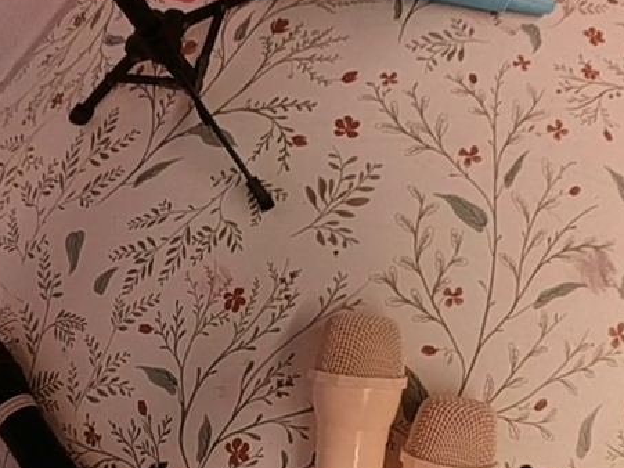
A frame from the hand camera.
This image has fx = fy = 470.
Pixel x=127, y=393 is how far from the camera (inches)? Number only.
10.9
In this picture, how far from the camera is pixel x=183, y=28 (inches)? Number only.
10.7
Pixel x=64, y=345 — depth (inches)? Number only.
11.6
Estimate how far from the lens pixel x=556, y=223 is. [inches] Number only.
9.9
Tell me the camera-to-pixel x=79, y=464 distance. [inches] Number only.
10.6
